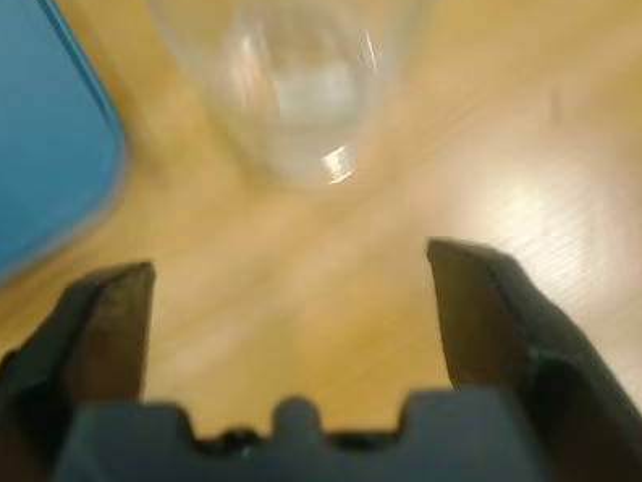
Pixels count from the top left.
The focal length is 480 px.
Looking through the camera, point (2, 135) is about 20 cm away.
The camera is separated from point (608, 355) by 20 cm.
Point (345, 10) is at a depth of 21 cm.
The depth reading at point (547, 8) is 21 cm.
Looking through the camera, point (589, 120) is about 20 cm away.
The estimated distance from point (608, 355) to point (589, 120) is 9 cm.
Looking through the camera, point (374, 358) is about 20 cm away.
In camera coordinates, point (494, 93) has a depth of 20 cm.
